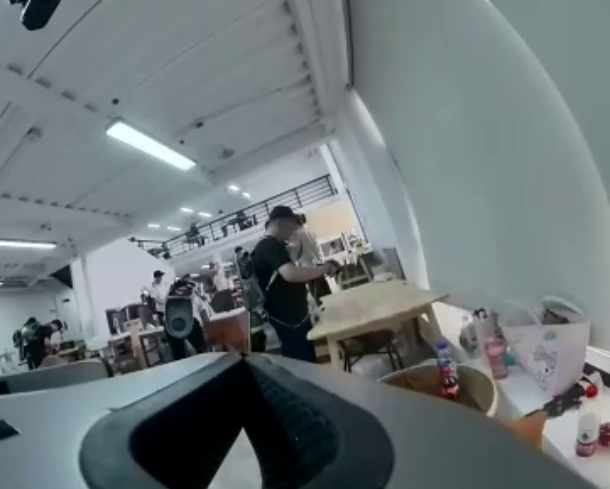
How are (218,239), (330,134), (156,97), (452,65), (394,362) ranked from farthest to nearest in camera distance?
1. (218,239)
2. (330,134)
3. (394,362)
4. (156,97)
5. (452,65)

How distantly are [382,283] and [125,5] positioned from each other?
2.831 m

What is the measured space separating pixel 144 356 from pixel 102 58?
4243 millimetres

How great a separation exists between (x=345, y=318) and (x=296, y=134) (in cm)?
263.3

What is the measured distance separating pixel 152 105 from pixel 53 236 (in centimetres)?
344.4

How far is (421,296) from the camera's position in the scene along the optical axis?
4.872 ft

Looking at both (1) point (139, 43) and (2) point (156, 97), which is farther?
(2) point (156, 97)

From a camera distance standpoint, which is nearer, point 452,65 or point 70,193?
point 452,65

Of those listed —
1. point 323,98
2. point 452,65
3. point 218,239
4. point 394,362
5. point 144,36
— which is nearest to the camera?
point 452,65

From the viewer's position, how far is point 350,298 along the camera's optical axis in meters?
2.125

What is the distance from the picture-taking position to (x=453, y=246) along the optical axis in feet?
5.162

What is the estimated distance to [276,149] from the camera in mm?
3390

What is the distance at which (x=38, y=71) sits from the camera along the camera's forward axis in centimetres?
92.0

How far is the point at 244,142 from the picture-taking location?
3.144 m

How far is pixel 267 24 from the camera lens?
5.097 feet

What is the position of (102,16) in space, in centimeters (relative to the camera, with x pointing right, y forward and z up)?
(-112.8, 88.4, 138.7)

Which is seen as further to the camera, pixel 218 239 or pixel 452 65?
pixel 218 239

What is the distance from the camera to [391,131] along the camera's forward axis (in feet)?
6.080

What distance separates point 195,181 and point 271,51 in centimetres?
233.1

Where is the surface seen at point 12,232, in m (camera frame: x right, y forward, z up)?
(-4.526, 2.423, 0.112)

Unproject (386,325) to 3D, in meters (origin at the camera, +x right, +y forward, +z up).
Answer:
(0.444, 1.386, -0.434)

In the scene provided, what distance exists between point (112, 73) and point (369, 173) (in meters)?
2.290

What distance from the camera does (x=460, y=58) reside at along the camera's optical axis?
772 mm
